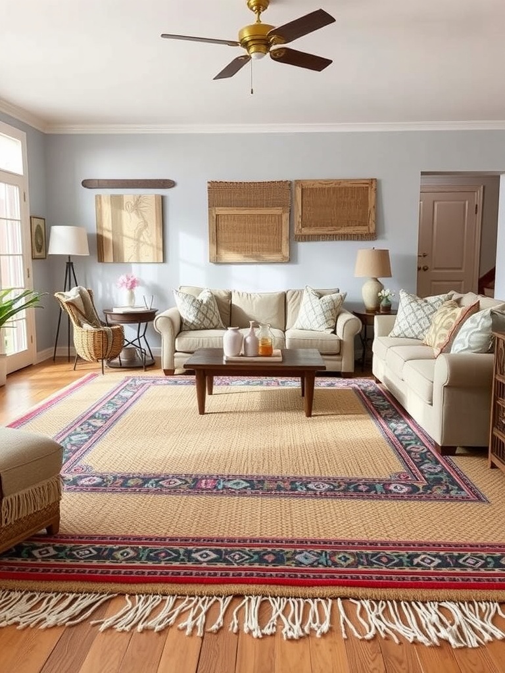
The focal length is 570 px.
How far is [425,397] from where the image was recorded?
3479mm

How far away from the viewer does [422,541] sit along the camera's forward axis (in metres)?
2.27

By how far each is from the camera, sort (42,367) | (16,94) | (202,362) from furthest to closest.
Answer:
(42,367)
(16,94)
(202,362)

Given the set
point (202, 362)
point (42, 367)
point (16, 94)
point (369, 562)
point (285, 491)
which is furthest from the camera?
point (42, 367)

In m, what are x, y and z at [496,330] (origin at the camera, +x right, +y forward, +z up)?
(1.42, 3.30, 0.03)

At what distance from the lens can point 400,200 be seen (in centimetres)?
620

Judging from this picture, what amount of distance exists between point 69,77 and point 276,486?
3662 mm

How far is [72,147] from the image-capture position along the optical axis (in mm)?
6305

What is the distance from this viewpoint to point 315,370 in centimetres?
398

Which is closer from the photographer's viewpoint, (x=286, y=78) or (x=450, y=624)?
(x=450, y=624)

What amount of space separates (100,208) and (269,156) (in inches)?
77.5

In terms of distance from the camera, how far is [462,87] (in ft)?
15.6

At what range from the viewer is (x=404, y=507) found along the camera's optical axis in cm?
261

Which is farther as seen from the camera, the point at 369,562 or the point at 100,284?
the point at 100,284

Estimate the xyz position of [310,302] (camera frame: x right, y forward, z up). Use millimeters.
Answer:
(588, 5719, 342)

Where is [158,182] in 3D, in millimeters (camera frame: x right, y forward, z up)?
(-1035, 6254, 1704)

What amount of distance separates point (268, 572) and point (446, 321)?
2.69 meters

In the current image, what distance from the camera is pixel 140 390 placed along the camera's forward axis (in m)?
4.89

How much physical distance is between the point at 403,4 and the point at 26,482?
316 cm

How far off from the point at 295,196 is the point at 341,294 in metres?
1.28

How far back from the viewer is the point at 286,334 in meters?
5.57

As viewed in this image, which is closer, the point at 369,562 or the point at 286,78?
the point at 369,562

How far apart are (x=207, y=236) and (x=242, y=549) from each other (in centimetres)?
461
